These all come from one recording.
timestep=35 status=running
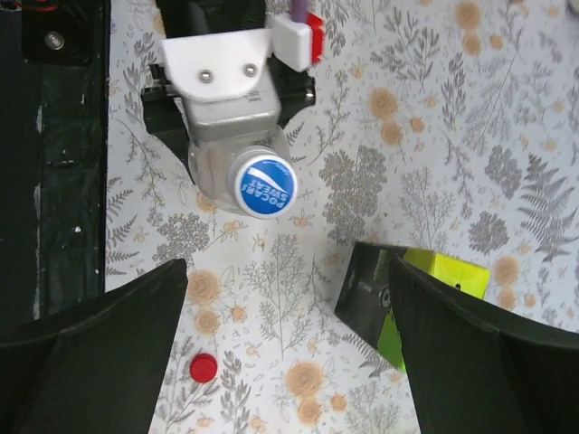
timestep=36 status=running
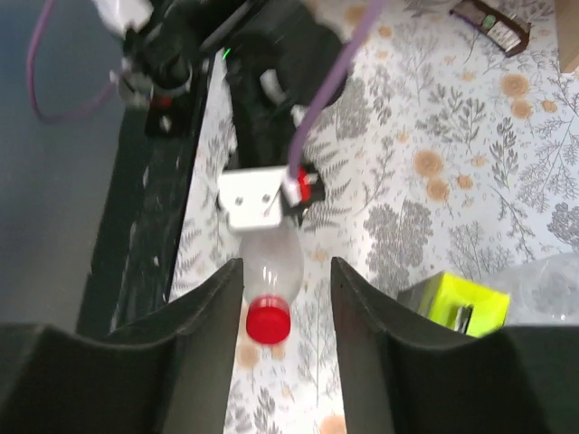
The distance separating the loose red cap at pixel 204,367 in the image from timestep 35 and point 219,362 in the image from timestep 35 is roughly 2.0 centimeters.
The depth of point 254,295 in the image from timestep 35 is 43.3 centimeters.
